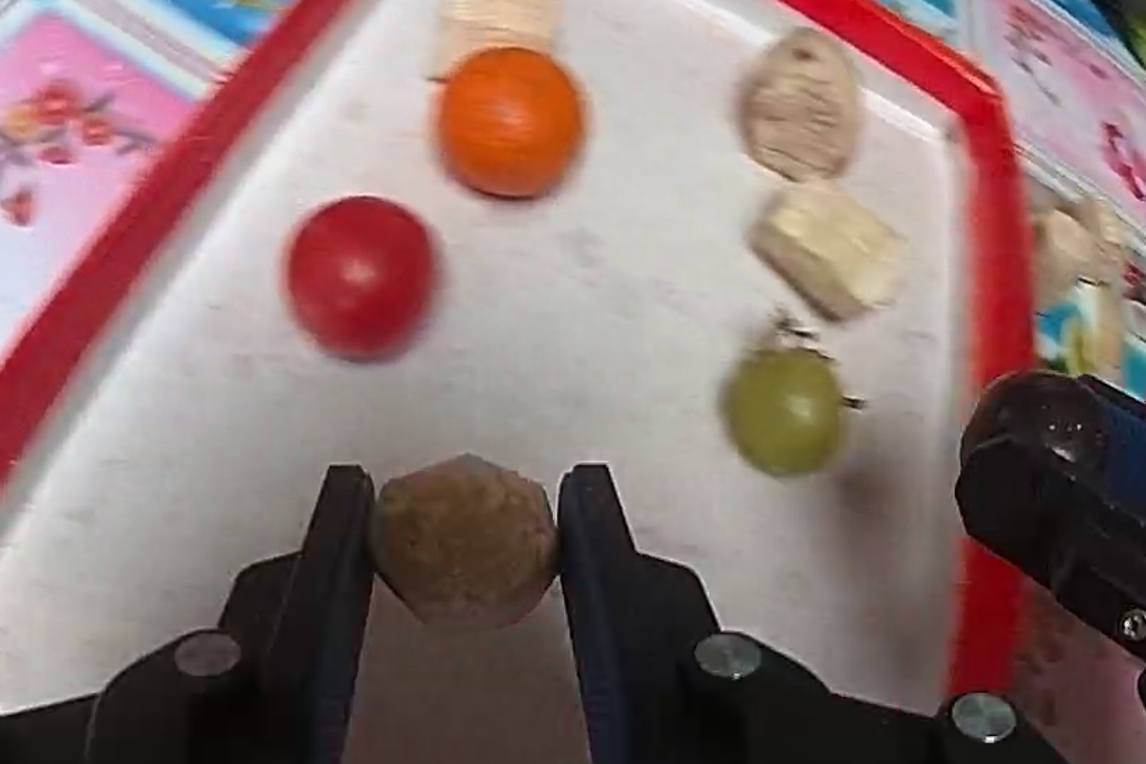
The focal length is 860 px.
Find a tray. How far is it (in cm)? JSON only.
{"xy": [141, 203], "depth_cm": 15.5}
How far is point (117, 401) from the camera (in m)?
0.159
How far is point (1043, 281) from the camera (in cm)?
22.3
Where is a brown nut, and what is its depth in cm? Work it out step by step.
Pixel: (465, 555)
Endpoints: (444, 459), (486, 626)
Size in pixels = √((486 - 444)² + (626 - 459)²) = 172 px
Real size ≈ 2.3 cm
Distance = focal length × real size / size in pixels = 860 × 2.3 / 172 = 11.5 cm
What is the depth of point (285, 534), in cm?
15.3
